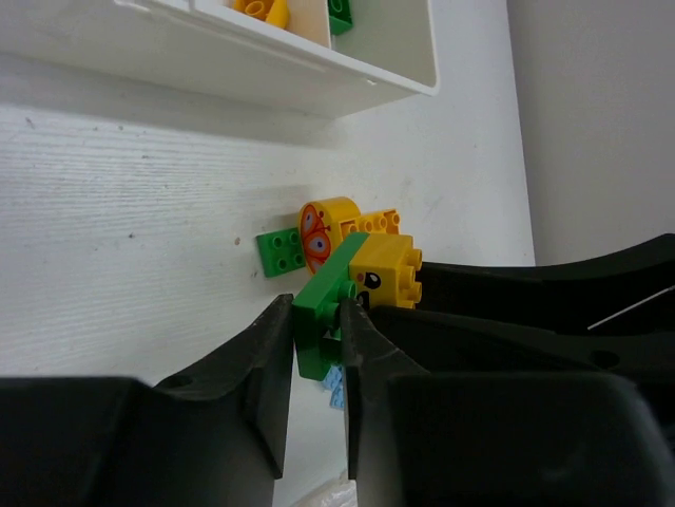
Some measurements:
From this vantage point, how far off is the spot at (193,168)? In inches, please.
10.5

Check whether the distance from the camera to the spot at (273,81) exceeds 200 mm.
yes

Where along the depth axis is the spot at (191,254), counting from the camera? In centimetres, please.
26.2

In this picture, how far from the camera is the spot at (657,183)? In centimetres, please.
59.1

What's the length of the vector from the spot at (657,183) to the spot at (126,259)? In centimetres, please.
69.2

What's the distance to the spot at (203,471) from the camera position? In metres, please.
0.049

